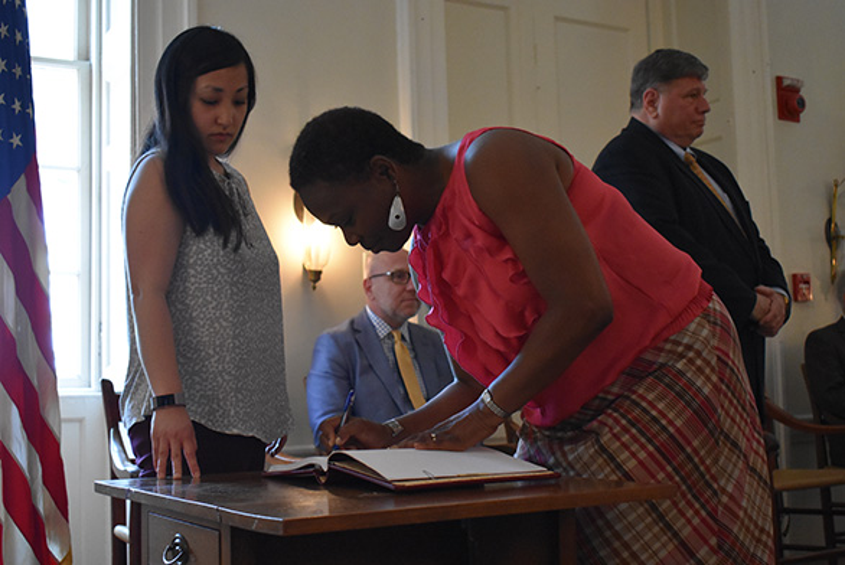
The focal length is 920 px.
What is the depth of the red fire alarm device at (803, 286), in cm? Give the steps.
Edge pixels: (802, 272), (802, 303)
Real size ≈ 16.6 cm
Size in pixels = 303 − 272 = 31 px
Distance from the camera = focal length × real size / size in pixels = 920 × 16.6 / 31 = 492.6 cm
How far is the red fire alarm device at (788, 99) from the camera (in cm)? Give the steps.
Edge pixels: (789, 76), (792, 122)
Real size ≈ 24.8 cm
Size in pixels = √((792 − 789)² + (122 − 76)²) = 46 px
Distance from the camera = focal length × real size / size in pixels = 920 × 24.8 / 46 = 496.0 cm
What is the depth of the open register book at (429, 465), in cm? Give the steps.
Edge pixels: (265, 474), (548, 469)
Real size ≈ 36.9 cm
Size in pixels = √((548 − 265)² + (474 − 469)²) = 283 px
Distance from the camera = focal length × real size / size in pixels = 920 × 36.9 / 283 = 120.0 cm
